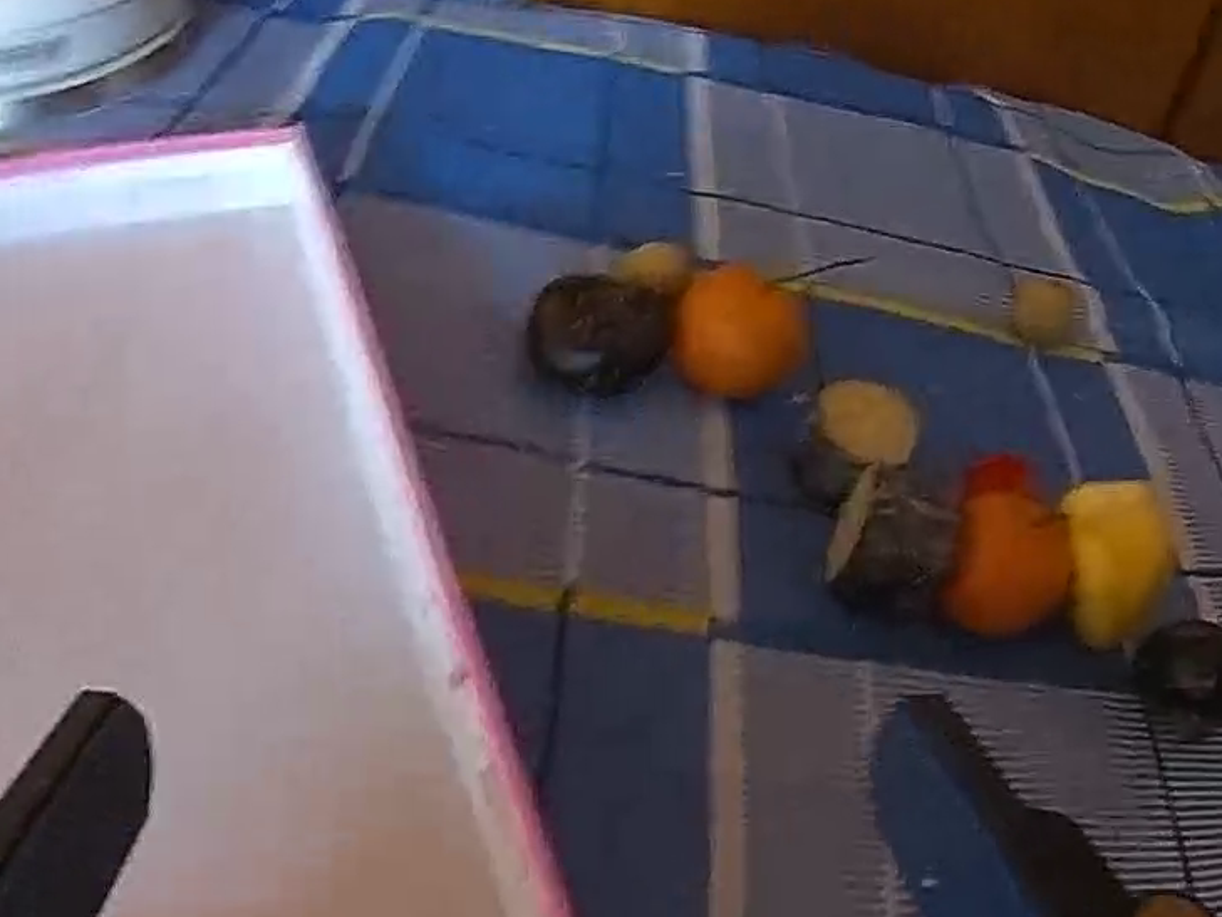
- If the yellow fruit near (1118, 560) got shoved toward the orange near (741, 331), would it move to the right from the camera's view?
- No.
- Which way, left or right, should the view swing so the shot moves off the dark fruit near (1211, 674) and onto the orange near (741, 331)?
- Left.
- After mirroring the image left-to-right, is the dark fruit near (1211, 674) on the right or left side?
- Left.
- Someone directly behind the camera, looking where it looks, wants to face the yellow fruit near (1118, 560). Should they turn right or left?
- Right.
